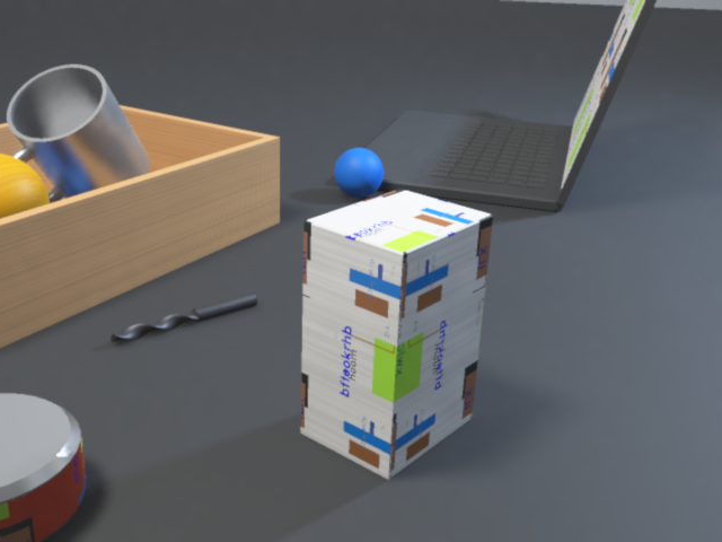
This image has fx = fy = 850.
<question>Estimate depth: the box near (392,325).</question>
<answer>The box near (392,325) sits about 376 millimetres away.</answer>
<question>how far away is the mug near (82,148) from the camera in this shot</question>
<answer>I'd estimate 608 millimetres.</answer>
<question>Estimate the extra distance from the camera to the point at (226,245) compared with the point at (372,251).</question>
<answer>It's 307 millimetres deeper.</answer>
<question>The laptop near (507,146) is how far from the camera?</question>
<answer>It's about 966 millimetres away.</answer>
